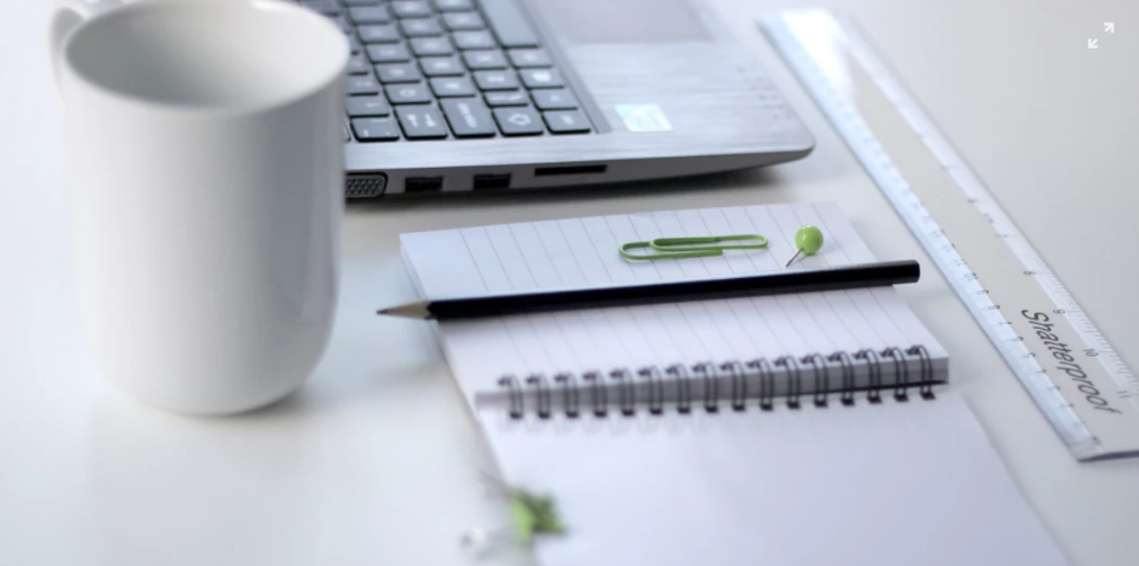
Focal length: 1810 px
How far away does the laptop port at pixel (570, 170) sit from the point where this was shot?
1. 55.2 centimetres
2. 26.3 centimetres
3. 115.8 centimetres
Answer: 1
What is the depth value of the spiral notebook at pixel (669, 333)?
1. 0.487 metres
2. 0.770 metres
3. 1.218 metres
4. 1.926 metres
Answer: 1
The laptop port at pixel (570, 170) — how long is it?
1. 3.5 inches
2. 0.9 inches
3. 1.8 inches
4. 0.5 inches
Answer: 2
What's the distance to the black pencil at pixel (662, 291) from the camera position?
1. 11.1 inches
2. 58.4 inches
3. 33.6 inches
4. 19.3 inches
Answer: 4
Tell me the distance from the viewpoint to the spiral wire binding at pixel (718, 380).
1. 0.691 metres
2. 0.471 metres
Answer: 2
